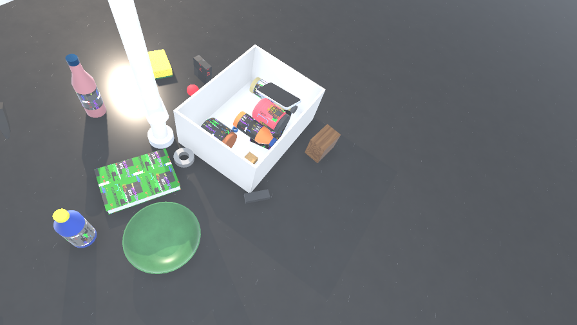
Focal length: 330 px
The range from the camera to the phone at (278, 95) is 1090 mm.
Relative to the camera, the block at (322, 143) sits at a depth of 1112 mm.
The image puts the bottle at (74, 227) at a depth of 790 mm.
From the lens, pixel (153, 56) is about 1212 mm away.
Between pixel (216, 45) and pixel (145, 236), the greater distance from the camera belongs to pixel (216, 45).
